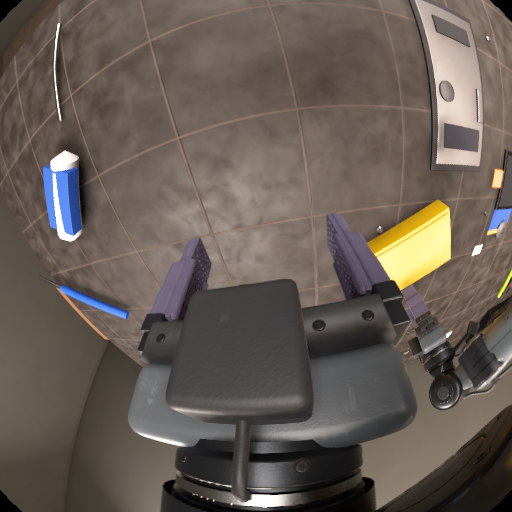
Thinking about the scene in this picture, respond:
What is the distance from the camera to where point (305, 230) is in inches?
12.76

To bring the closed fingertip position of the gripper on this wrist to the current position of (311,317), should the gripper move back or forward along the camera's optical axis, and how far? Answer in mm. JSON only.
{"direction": "back", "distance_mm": 89}

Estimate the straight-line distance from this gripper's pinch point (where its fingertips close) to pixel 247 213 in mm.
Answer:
160

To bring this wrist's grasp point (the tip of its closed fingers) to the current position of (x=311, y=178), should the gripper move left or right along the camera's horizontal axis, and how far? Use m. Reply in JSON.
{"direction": "right", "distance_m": 0.071}

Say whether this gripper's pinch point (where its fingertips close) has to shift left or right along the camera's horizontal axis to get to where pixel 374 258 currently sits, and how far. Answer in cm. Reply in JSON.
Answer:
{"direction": "right", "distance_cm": 5.4}

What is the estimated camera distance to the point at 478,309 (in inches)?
20.38

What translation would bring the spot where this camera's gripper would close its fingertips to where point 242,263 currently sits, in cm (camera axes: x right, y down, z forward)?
(-3.1, 2.5, 20.9)

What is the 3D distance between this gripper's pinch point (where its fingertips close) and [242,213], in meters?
0.161

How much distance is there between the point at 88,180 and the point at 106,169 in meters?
0.050

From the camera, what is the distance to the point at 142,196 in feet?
0.945

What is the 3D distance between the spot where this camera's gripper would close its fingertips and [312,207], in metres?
0.173

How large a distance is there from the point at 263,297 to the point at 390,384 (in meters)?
0.045

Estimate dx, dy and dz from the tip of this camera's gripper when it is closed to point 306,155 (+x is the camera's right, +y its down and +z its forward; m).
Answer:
(0.061, -0.123, 0.095)

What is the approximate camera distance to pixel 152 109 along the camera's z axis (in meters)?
0.208

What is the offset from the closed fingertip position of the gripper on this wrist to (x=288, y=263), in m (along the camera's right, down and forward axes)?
(0.051, 0.025, 0.208)

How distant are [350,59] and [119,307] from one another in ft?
2.288

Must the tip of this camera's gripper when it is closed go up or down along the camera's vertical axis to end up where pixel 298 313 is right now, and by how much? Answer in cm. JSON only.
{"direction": "down", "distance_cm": 2.5}

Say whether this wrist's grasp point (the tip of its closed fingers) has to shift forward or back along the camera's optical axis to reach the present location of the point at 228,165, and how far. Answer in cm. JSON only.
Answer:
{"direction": "forward", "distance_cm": 10.6}

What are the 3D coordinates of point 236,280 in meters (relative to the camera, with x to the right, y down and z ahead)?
(-0.037, 0.046, 0.393)

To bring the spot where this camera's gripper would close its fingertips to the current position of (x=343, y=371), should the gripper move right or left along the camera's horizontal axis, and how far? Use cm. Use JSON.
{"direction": "right", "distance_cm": 1.8}
